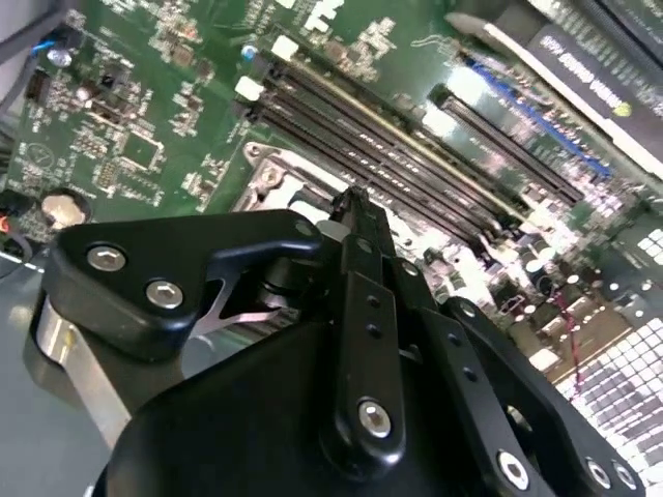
The depth of the spot at pixel <115, 340> is 0.071m.
Of the spot at pixel <167, 230> and the spot at pixel <371, 149>, the one farther from the camera is the spot at pixel <371, 149>.
The spot at pixel <261, 316> appears at a camera distance of 0.113m.
